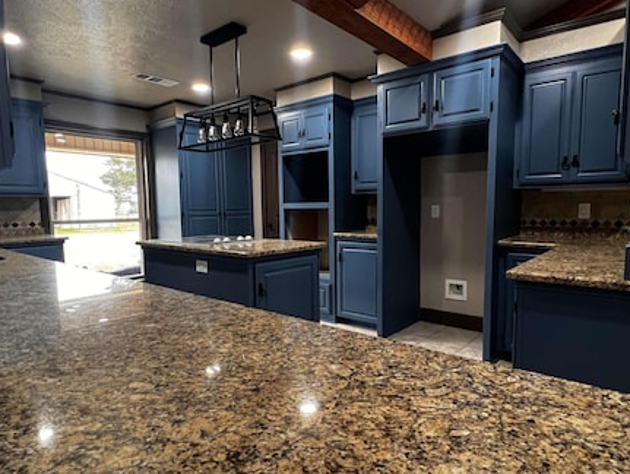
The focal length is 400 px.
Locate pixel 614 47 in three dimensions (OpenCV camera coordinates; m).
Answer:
(1.98, -1.24, 2.59)

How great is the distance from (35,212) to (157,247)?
197 centimetres

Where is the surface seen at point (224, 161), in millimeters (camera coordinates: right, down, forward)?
(-1165, -970, 5316)

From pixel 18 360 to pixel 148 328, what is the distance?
0.76 feet

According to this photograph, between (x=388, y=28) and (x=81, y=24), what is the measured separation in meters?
2.20

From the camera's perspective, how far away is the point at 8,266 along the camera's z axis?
1.90 meters

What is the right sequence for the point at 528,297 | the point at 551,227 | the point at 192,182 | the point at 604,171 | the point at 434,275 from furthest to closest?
the point at 192,182
the point at 434,275
the point at 551,227
the point at 604,171
the point at 528,297

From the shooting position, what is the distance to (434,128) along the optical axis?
120 inches

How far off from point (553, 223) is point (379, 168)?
1473 mm

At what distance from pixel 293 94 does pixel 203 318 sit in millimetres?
3878

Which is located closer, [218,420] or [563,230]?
[218,420]

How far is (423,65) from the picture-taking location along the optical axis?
3.08 metres

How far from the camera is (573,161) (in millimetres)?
2767

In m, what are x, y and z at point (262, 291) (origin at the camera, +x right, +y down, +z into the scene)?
(-0.35, 0.38, 2.75)

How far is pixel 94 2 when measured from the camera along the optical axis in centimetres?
272

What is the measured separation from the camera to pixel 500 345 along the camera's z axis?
2.97 meters

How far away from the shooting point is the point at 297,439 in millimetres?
468

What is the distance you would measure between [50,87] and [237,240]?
109 inches

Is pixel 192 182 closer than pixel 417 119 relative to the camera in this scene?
No

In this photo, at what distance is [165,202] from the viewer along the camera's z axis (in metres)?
5.21

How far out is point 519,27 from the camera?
305 centimetres

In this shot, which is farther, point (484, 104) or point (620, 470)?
point (484, 104)

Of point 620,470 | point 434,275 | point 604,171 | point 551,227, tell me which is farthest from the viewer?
point 434,275
